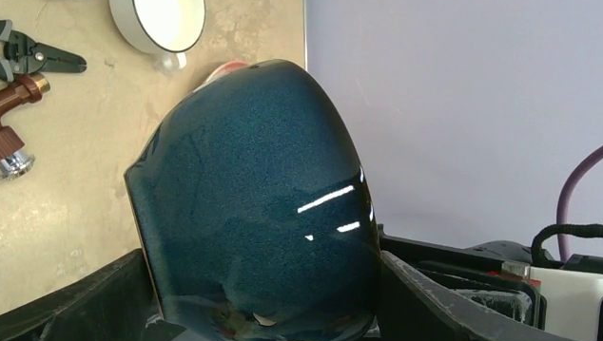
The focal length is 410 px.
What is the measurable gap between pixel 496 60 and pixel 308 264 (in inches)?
27.14

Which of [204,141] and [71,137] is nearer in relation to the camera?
[204,141]

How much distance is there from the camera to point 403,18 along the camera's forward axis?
0.760 meters

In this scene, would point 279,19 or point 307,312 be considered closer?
point 307,312

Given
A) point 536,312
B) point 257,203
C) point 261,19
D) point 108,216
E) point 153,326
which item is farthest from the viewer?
point 261,19

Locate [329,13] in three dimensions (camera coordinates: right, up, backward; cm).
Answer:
(5.5, 31.3, -83.6)

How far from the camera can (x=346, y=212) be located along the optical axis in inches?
4.85

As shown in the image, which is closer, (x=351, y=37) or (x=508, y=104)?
(x=508, y=104)

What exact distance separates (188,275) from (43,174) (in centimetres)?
37.2

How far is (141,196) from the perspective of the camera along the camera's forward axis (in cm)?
12.7

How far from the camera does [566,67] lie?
0.647 m

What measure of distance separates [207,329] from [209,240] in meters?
0.037

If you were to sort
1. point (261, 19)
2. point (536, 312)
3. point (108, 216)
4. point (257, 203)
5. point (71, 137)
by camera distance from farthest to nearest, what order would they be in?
point (261, 19) → point (108, 216) → point (71, 137) → point (536, 312) → point (257, 203)

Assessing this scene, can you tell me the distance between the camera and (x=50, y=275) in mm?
429

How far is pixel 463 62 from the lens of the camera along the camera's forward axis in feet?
2.372

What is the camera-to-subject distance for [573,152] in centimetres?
66.6

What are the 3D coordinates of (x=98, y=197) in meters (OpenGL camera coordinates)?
(-0.239, -0.031, -0.469)

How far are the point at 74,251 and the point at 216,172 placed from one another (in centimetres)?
41.6

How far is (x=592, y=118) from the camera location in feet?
2.111

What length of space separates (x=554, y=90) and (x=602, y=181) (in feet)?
0.527

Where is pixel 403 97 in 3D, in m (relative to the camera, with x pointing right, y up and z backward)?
(0.192, 0.138, -0.793)

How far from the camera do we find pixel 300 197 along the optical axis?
11.9cm

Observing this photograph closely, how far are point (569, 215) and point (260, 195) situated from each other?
733 mm
